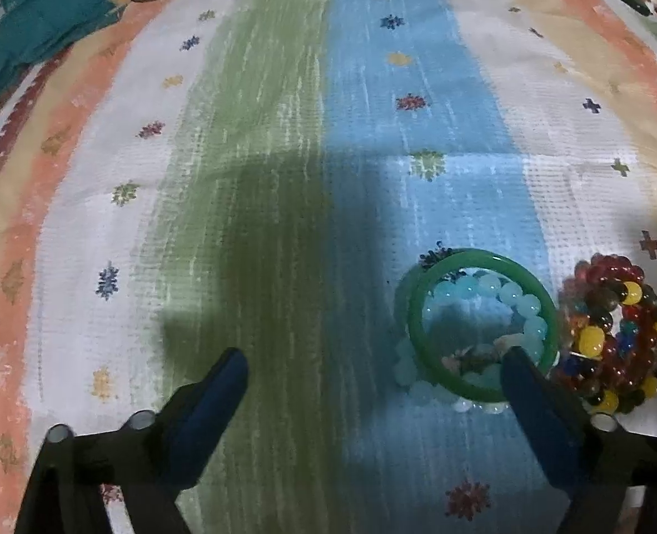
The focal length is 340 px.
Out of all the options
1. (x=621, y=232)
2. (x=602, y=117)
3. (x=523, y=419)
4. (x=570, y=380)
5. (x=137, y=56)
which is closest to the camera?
(x=523, y=419)

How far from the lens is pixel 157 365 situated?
149 mm

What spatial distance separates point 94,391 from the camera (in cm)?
14.6

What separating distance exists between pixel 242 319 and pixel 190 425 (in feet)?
0.275

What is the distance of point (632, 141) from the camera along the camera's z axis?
16.6 centimetres

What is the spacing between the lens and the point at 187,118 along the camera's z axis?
21.1 centimetres

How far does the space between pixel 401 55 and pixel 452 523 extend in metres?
0.294

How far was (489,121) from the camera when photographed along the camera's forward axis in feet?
0.603

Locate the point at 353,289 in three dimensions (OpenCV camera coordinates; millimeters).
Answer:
(12, 11, 158)

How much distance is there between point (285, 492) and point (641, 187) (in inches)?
10.91

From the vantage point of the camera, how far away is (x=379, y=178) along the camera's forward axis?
0.583 ft

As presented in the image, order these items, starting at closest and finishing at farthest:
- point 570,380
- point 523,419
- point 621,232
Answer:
point 523,419 < point 570,380 < point 621,232

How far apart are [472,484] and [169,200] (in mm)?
217

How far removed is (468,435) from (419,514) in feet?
0.140

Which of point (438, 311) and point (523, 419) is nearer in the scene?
point (523, 419)

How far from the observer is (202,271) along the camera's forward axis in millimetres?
166

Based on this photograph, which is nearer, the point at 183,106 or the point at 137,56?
the point at 183,106

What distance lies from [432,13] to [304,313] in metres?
0.287

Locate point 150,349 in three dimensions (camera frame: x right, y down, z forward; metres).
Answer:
(-0.090, 0.041, 0.152)

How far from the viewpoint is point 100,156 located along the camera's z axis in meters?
0.208

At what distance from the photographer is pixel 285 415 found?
0.452ft

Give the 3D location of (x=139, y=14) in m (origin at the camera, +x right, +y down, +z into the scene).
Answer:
(-0.271, -0.331, 0.313)

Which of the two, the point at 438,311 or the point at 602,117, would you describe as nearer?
the point at 438,311
